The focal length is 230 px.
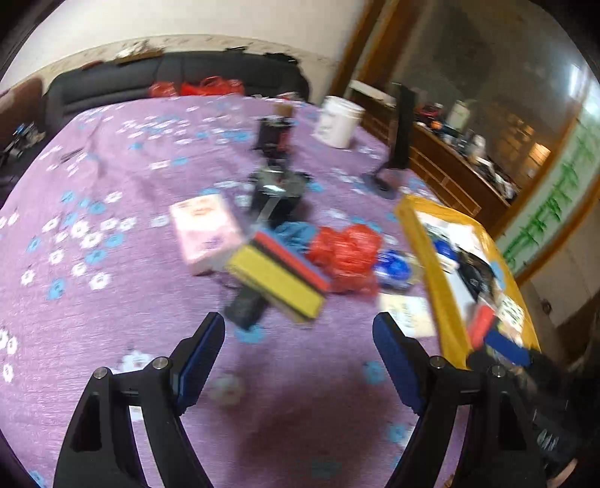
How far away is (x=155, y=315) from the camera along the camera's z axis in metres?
0.15

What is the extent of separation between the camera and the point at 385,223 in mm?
340

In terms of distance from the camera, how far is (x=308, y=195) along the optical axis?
31.2cm

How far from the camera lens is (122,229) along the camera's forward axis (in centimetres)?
19.0

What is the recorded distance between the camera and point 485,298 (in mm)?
228

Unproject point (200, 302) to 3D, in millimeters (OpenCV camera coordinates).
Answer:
(-82, 41, 176)

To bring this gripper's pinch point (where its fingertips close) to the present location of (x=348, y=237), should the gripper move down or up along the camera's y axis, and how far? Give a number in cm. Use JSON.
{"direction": "up", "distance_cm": 4.9}

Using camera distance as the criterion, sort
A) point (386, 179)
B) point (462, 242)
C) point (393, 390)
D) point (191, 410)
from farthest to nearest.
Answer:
point (386, 179) > point (462, 242) > point (393, 390) > point (191, 410)

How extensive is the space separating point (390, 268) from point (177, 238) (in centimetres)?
22.3

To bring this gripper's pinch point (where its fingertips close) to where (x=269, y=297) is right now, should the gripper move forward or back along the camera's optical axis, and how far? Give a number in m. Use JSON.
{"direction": "forward", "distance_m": 0.047}

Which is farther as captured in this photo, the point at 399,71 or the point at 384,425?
the point at 399,71

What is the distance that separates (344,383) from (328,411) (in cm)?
2.8

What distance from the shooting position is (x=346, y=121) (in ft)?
1.42

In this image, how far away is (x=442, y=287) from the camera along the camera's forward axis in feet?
0.77

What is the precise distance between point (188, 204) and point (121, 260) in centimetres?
8.8

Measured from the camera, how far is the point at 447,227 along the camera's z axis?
0.36 meters

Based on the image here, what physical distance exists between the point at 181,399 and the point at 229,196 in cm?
24.6

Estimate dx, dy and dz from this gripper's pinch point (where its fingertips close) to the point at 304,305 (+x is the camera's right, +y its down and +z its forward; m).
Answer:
(0.005, 0.007, 0.052)

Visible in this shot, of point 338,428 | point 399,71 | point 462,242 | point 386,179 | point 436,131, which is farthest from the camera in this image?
point 399,71

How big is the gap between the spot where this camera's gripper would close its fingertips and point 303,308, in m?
0.05

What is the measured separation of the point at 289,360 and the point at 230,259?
0.09 meters

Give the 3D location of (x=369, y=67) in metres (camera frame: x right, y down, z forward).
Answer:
(0.469, -1.235, 1.113)

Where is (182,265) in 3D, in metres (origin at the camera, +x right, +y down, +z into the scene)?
(-0.106, 0.012, 0.192)

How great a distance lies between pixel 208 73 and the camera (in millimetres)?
984

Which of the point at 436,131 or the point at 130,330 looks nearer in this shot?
the point at 130,330

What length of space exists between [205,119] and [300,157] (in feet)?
0.77

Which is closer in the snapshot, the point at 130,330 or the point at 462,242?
the point at 130,330
